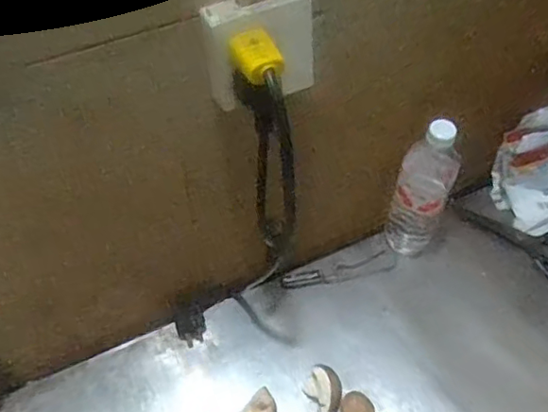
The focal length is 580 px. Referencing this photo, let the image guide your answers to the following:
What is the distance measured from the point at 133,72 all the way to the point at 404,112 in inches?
18.98

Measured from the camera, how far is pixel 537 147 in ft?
2.720

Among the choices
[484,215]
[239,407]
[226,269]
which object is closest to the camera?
[239,407]

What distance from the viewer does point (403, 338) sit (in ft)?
2.490

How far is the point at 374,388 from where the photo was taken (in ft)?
2.350

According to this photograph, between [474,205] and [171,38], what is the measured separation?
0.510 metres

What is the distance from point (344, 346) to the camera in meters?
0.749

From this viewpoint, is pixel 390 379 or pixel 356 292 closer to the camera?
pixel 390 379

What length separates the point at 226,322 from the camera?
2.519 ft

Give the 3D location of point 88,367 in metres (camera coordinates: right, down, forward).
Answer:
(-0.242, 0.210, 0.755)

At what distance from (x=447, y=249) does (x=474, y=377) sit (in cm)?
18.6

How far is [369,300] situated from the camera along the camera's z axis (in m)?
0.795

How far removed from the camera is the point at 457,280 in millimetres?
807

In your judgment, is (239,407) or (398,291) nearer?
(239,407)

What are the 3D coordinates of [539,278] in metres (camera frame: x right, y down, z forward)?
(0.374, 0.102, 0.819)

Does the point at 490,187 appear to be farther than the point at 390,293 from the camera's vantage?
Yes

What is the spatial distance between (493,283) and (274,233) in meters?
0.313

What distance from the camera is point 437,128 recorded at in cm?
65.9

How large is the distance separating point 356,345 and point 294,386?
98 millimetres

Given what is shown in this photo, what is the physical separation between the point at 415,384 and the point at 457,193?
1.059 feet

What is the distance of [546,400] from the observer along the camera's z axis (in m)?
0.709

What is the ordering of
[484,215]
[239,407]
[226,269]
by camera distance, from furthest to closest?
[484,215] > [226,269] > [239,407]

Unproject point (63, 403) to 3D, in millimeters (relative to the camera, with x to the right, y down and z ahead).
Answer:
(-259, 244, 714)
